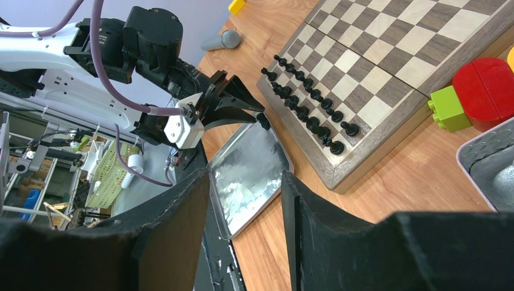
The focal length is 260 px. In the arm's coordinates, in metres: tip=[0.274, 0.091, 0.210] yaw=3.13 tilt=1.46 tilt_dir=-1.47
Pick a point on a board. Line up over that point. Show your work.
Board: pixel (380, 51)
Where the gripper would land: (371, 225)
Offset right in the image ≈ 0.059 m
Offset up in the image ≈ 0.203 m
Image right, in the arm's axes = (cos(yaw), sin(yaw)) = (cos(3.13), sin(3.13)) = (-1.000, 0.012)
Image up, in the arm's axes = (-sin(yaw), cos(yaw)) = (-0.012, -1.000)
Move = offset right * image right + offset up * image up = 0.059 * (-1.000, 0.012) + 0.203 * (-0.012, -1.000) = (-0.061, -0.202) m
Goal = tip + move = (0.274, 0.091) + (-0.061, -0.202) = (0.213, -0.111) m
Length of the move = sqrt((-0.061)^2 + (-0.202)^2) = 0.211 m
Lined up to begin with (within 0.02 m)? 0.211 >= 0.02, so no
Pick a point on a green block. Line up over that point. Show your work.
Green block: pixel (450, 117)
Where the gripper would land: (371, 225)
Offset right in the image ≈ 0.094 m
Offset up in the image ≈ 0.080 m
Image right, in the arm's axes = (cos(yaw), sin(yaw)) = (cos(3.13), sin(3.13)) = (-1.000, 0.012)
Image up, in the arm's axes = (-sin(yaw), cos(yaw)) = (-0.012, -1.000)
Move = offset right * image right + offset up * image up = 0.094 * (-1.000, 0.012) + 0.080 * (-0.012, -1.000) = (-0.095, -0.079) m
Goal = tip + move = (0.274, 0.091) + (-0.095, -0.079) = (0.179, 0.012) m
Length of the move = sqrt((-0.095)^2 + (-0.079)^2) = 0.124 m
Lined up to begin with (within 0.02 m)? 0.124 >= 0.02, so no
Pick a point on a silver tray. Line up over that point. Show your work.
Silver tray: pixel (248, 163)
Where the gripper would land: (371, 225)
Offset right in the image ≈ -0.209 m
Offset up in the image ≈ 0.152 m
Image right, in the arm's axes = (cos(yaw), sin(yaw)) = (cos(3.13), sin(3.13)) = (-1.000, 0.012)
Image up, in the arm's axes = (-sin(yaw), cos(yaw)) = (-0.012, -1.000)
Move = offset right * image right + offset up * image up = -0.209 * (-1.000, 0.012) + 0.152 * (-0.012, -1.000) = (0.207, -0.155) m
Goal = tip + move = (0.274, 0.091) + (0.207, -0.155) = (0.481, -0.064) m
Length of the move = sqrt(0.207^2 + (-0.155)^2) = 0.259 m
Lined up to begin with (within 0.02 m)? 0.259 >= 0.02, so no
